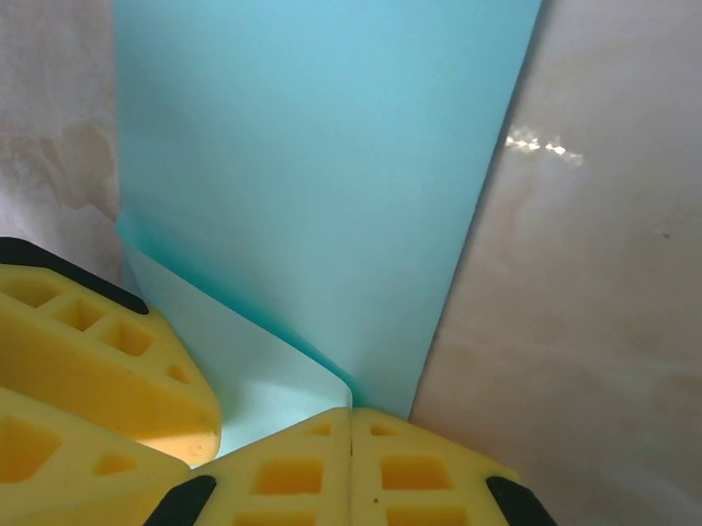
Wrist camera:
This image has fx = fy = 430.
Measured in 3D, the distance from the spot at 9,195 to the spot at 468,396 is 17.0 centimetres.
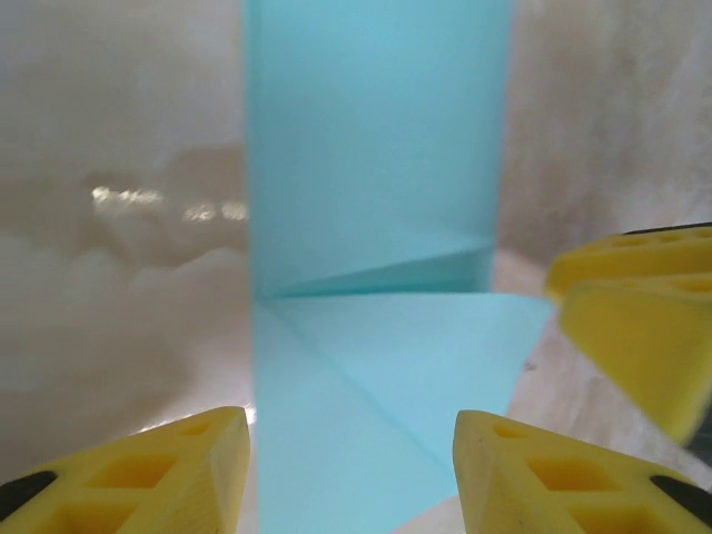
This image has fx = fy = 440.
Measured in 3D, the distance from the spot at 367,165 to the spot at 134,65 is 6.3 centimetres.
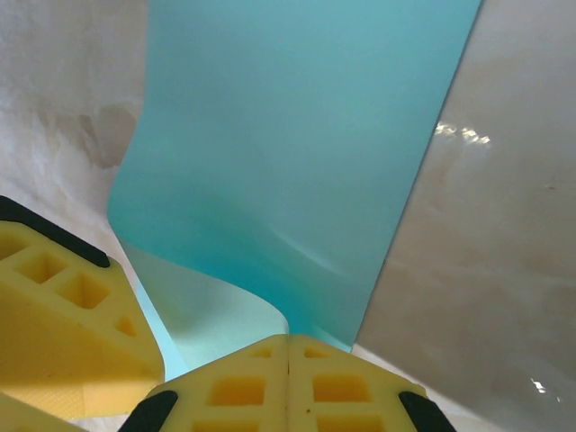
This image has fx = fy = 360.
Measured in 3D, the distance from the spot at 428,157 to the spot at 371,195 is 1.6 centimetres.
